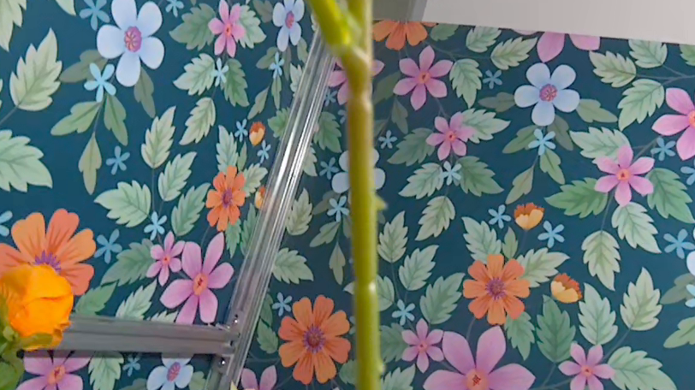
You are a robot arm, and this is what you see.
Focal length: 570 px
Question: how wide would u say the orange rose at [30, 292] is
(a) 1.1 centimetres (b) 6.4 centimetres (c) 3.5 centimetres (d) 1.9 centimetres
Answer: b

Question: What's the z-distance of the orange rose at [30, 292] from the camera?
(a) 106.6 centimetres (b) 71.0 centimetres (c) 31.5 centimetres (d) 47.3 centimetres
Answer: d

